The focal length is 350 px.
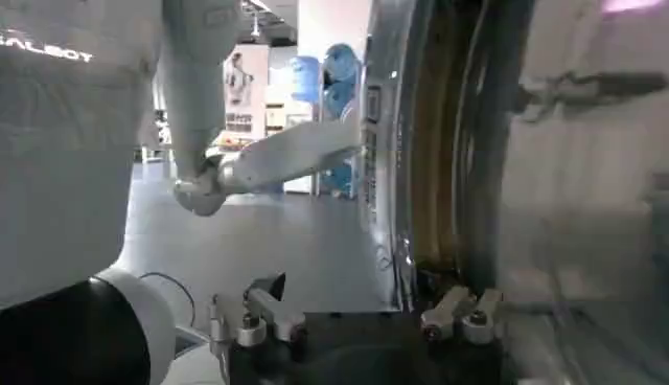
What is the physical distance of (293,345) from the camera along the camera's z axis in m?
0.13

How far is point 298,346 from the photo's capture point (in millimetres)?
128
